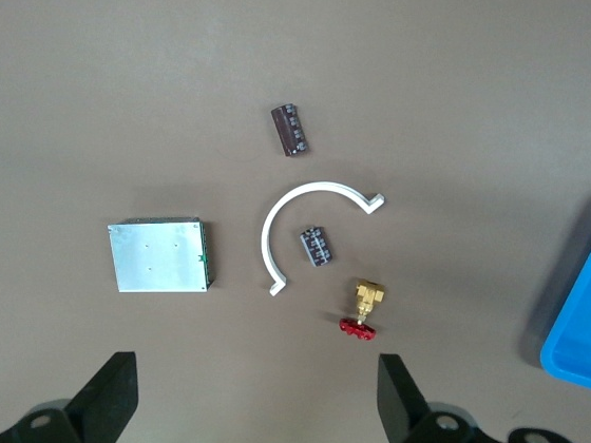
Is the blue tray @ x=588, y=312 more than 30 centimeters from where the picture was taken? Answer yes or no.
Yes.
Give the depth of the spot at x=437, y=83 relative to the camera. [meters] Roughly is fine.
Somewhere near 0.51 meters.
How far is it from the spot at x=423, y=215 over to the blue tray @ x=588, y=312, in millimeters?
Roughly 260 millimeters.
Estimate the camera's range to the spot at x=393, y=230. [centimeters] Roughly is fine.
It's 55 centimeters away.
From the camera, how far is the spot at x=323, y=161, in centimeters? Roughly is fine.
54 centimeters from the camera.
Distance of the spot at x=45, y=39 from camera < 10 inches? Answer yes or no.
No.
